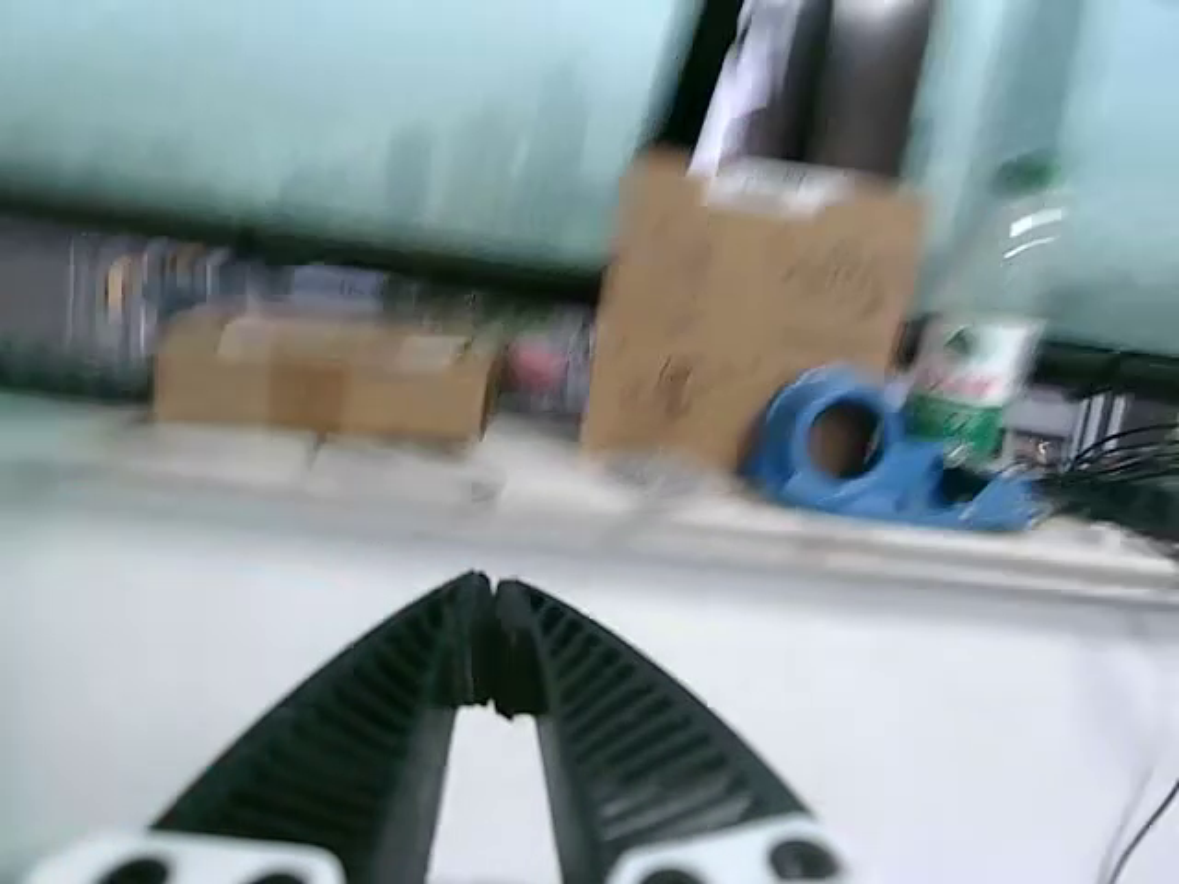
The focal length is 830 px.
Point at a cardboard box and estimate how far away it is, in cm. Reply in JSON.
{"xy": [756, 275], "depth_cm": 53.3}
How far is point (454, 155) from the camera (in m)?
0.873
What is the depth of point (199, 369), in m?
0.469
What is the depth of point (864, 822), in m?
0.586
